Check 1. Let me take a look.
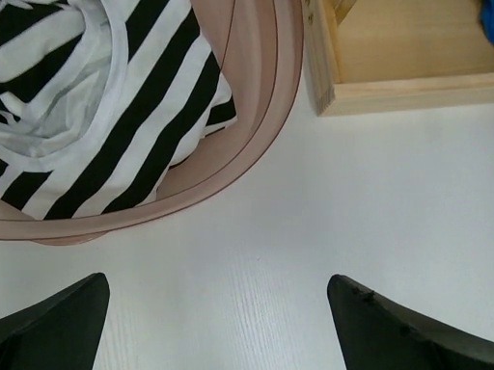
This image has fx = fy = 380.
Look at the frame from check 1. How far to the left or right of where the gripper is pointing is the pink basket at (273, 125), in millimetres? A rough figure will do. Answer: right 41
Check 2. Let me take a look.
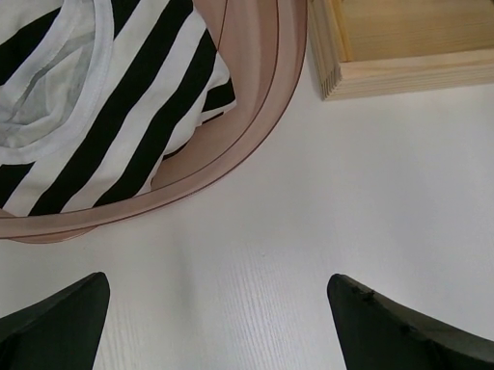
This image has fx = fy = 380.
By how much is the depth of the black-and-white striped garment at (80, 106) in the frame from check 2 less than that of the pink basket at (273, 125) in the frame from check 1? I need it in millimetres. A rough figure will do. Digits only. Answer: 55
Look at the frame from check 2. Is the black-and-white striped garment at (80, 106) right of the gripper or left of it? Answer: left
